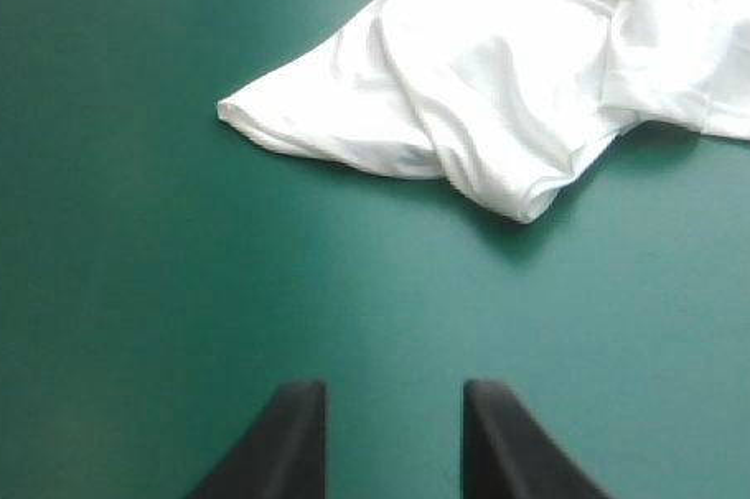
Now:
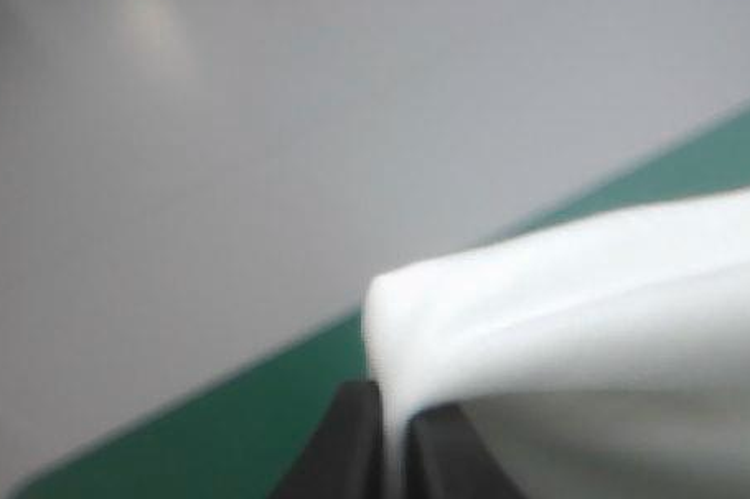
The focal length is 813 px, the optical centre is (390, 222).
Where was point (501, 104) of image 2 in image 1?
out of view
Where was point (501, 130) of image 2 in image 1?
out of view
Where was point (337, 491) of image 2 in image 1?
on the gripper
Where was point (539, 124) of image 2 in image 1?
out of view
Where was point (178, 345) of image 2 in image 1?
out of view
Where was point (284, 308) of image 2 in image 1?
out of view
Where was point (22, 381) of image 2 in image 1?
out of view
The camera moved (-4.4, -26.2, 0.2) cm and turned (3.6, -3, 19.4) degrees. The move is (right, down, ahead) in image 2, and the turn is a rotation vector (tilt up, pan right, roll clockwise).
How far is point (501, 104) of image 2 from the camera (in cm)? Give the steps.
Match in image 1: out of view, so can't triangulate
Depth: about 85.5 cm
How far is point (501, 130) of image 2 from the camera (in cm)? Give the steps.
Match in image 1: out of view, so can't triangulate
Depth: about 82.3 cm
